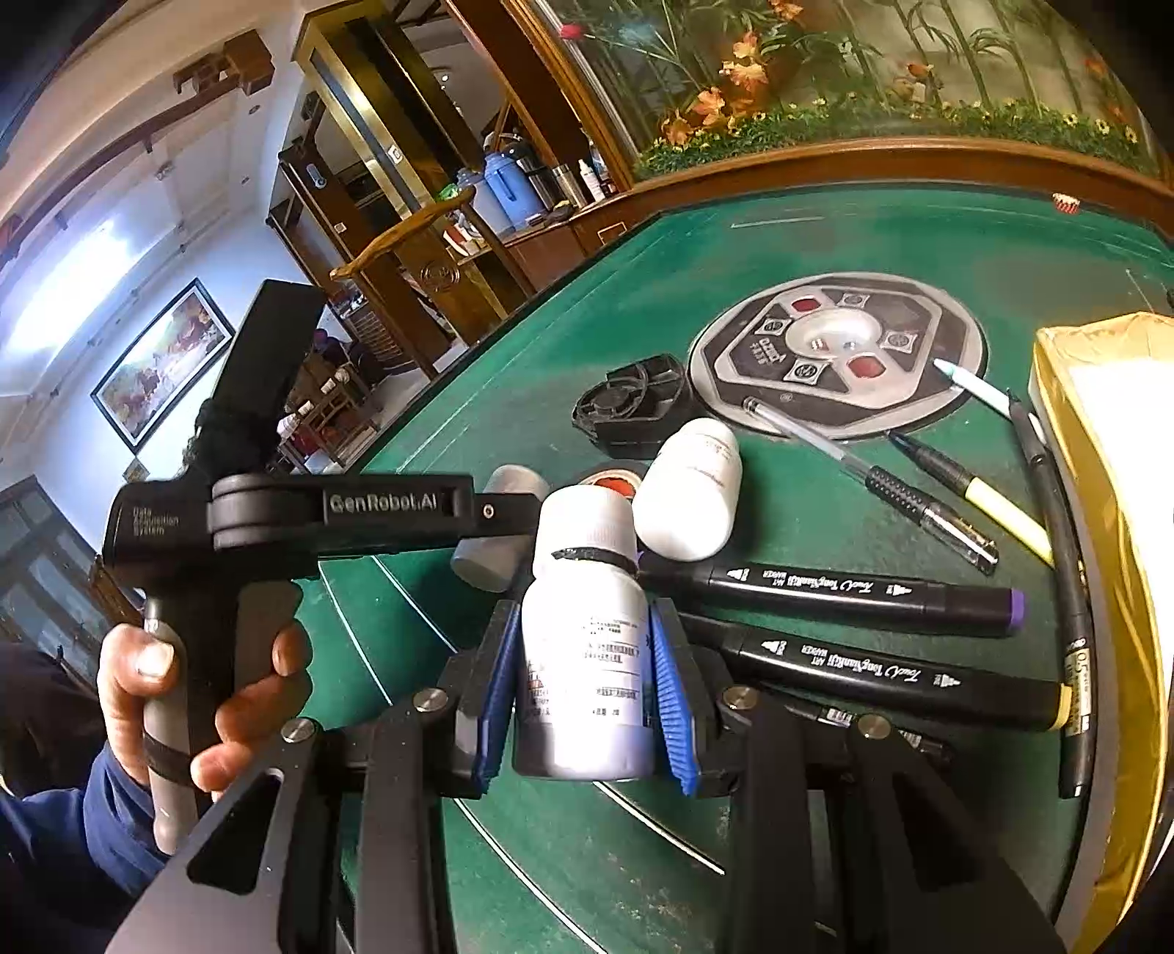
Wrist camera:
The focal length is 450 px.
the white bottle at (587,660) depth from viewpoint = 9.4 centimetres
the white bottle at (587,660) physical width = 3.0 centimetres
